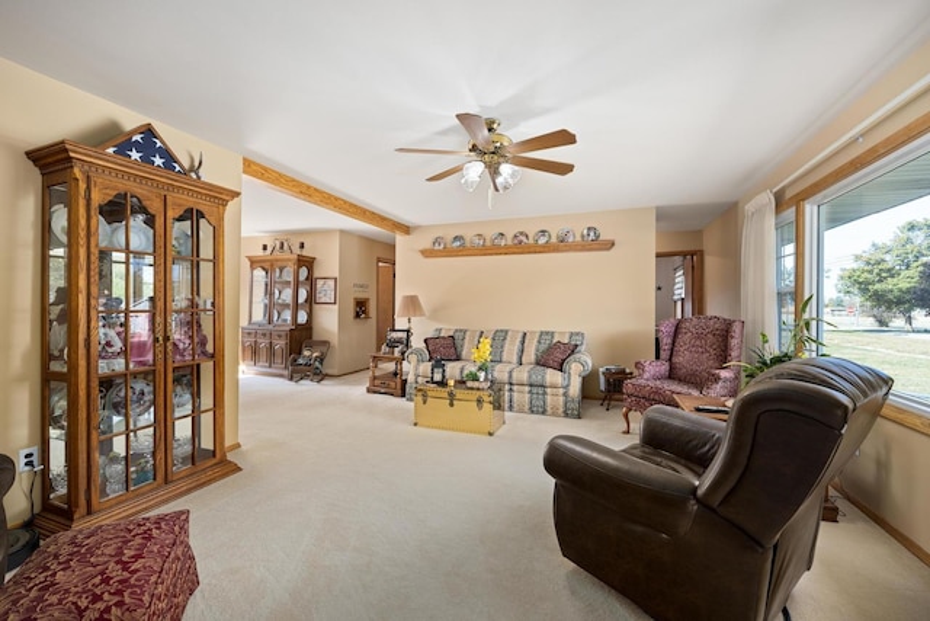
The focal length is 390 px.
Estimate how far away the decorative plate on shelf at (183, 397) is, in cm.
255.9
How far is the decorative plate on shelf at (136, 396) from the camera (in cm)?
228.3
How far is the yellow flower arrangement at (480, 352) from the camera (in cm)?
387.3
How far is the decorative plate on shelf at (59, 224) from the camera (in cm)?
210.5
